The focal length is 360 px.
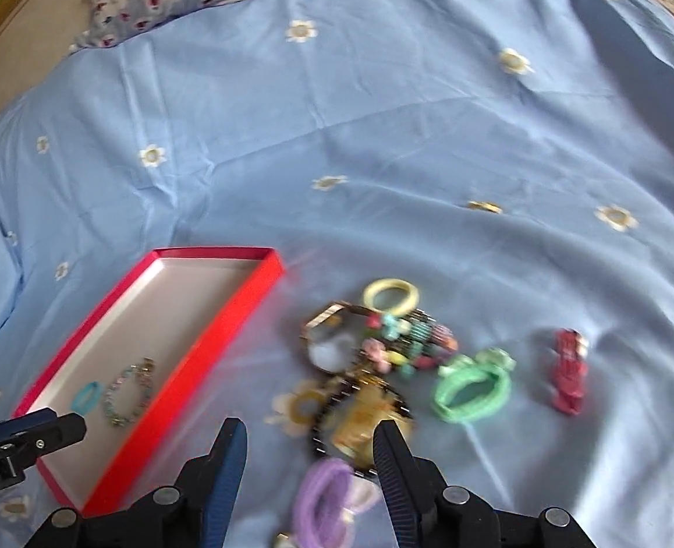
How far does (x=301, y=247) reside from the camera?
1.135 feet

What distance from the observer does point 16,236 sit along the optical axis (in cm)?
64.0

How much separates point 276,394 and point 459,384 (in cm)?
12.0

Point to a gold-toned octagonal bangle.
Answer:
(328, 317)

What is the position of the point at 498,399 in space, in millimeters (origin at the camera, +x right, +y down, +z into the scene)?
(89, 64, 172)

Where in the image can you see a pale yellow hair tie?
[391,294]

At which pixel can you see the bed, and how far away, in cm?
(415, 139), 44.4 cm

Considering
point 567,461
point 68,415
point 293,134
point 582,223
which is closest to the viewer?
point 567,461

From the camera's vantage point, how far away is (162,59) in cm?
50.6

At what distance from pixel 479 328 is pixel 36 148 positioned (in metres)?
0.88

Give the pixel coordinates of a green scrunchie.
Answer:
(471, 386)

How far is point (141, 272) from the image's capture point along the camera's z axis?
412 millimetres

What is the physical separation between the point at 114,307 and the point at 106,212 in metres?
0.30

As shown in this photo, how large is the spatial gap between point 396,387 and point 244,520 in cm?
11.7

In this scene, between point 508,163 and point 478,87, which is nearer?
point 508,163

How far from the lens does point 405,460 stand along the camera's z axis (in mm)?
91

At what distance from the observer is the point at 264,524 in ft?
0.48

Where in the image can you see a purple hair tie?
[328,508]

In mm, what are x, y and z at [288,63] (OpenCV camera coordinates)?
(-68, -341, 500)

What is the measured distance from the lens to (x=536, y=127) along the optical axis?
39.3 centimetres

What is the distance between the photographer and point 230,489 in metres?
0.08

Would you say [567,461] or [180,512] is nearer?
[180,512]
